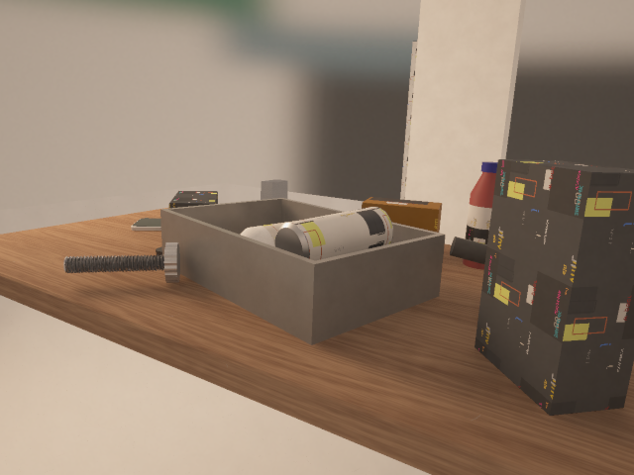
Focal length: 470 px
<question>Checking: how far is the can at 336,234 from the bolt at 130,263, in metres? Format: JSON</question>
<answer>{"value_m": 0.246}</answer>
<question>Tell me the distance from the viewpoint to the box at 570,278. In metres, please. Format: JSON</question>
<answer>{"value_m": 0.298}</answer>
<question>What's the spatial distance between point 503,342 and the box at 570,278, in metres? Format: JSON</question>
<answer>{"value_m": 0.095}</answer>
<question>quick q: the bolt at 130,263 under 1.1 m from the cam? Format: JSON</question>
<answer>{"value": true}</answer>
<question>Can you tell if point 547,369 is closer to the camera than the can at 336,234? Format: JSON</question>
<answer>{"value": true}</answer>
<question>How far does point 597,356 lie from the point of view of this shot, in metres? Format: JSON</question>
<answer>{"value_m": 0.314}</answer>
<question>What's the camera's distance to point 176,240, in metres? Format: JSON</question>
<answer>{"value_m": 0.586}</answer>
